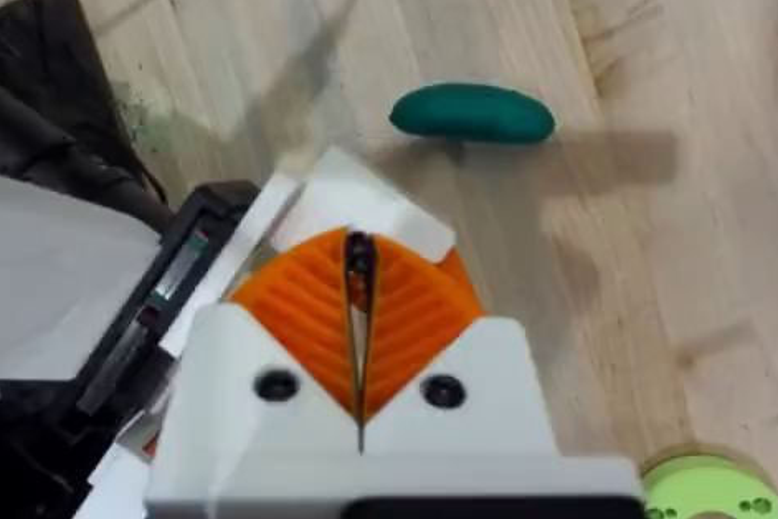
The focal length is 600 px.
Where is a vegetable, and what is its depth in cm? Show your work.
Pixel: (474, 114)
Opposite edges: (393, 105), (554, 119)
Size in the image = √((554 - 393)² + (119 - 105)²) = 162 px
Real size ≈ 9.0 cm
Distance = focal length · real size / size in the image = 600 · 9.0 / 162 = 33.3 cm
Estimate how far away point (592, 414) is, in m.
0.375
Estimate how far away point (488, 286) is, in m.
0.376
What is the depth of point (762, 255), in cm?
34.3
